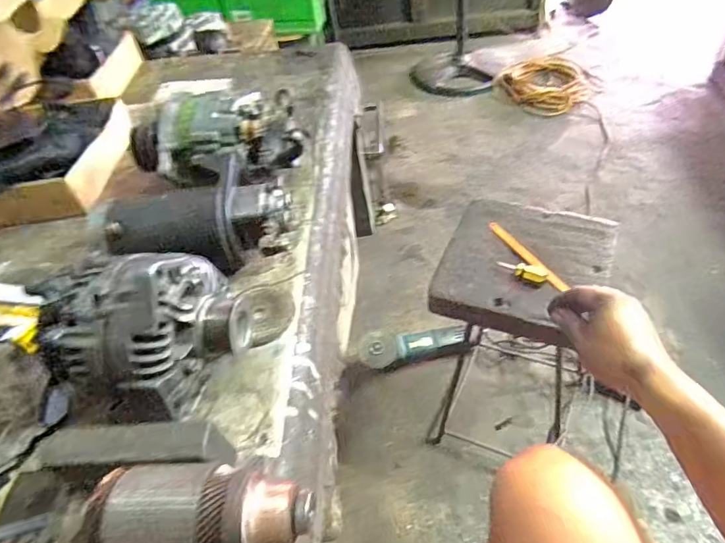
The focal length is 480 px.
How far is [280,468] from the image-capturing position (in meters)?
0.486

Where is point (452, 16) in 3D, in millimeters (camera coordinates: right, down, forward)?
(394, -1099, 2072)

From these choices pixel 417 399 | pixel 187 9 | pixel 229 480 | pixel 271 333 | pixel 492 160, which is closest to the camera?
pixel 229 480

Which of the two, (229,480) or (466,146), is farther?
(466,146)

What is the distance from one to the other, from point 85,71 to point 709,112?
82.69 inches

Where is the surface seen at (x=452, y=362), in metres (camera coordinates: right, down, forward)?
(0.219, 0.219, 1.142)

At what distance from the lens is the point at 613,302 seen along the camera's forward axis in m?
0.457

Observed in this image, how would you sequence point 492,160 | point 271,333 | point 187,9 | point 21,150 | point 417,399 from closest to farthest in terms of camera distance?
point 271,333 < point 21,150 < point 417,399 < point 187,9 < point 492,160

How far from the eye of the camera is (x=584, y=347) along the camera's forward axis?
1.565 ft

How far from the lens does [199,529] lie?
0.360 meters

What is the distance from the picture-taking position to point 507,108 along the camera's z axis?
1988mm

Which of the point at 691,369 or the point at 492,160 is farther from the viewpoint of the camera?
the point at 492,160

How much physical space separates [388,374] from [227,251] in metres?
0.614

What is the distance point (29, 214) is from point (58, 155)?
0.105 metres

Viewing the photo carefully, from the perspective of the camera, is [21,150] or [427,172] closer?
[21,150]

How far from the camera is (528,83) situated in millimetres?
2004

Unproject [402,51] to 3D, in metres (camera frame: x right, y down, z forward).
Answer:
(0.202, -1.066, 2.352)

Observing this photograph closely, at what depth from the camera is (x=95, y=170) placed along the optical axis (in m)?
0.858

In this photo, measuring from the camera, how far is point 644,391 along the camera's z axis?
422mm

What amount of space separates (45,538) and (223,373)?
21.1 cm

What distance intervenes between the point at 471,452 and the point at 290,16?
149.0 cm

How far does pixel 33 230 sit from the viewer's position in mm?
824

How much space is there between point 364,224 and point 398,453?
67.8cm
